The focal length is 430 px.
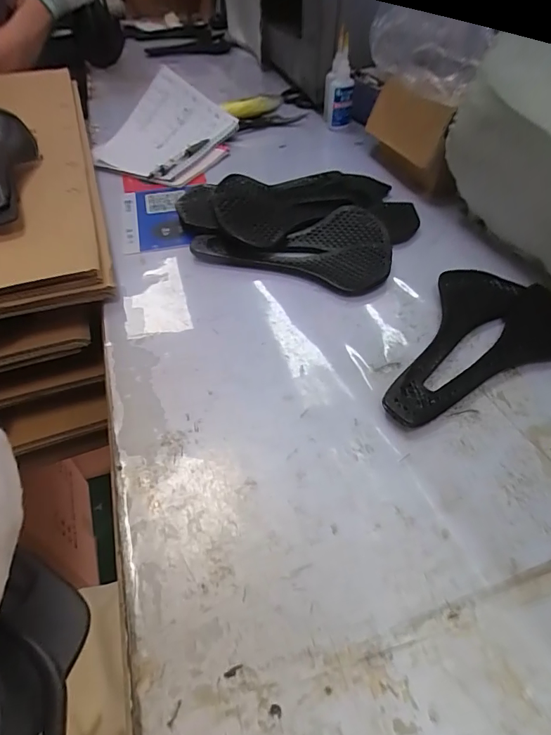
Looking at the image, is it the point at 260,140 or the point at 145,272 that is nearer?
the point at 145,272

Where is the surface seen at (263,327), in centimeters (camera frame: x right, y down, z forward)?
(-1.1, -3.9, 41.7)

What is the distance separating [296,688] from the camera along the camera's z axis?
0.229 meters

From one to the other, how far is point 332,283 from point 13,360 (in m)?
0.349

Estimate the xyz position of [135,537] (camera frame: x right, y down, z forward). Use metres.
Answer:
(-0.093, 0.114, 0.286)

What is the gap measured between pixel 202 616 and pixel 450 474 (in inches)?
7.63

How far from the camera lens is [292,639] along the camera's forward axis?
0.244 m

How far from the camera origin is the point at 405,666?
0.235 metres

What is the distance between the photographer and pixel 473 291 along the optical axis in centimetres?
43.3

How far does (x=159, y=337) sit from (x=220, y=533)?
20.5 centimetres

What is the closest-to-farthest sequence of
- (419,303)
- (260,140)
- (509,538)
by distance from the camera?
1. (509,538)
2. (419,303)
3. (260,140)

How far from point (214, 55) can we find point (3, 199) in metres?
0.877

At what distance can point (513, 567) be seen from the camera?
268 millimetres

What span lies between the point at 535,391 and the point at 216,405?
27.0 cm

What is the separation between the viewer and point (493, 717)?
0.220 meters

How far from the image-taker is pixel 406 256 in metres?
0.482

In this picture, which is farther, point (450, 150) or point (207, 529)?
point (450, 150)

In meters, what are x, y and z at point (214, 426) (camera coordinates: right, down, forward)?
(-0.050, 0.048, 0.345)

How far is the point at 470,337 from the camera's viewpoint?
40.4cm

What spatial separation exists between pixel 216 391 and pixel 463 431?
0.205 metres

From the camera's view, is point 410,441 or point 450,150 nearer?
point 410,441

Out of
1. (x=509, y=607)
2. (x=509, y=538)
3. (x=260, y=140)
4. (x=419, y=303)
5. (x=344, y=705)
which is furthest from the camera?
(x=260, y=140)

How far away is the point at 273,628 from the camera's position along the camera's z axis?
9.75 inches
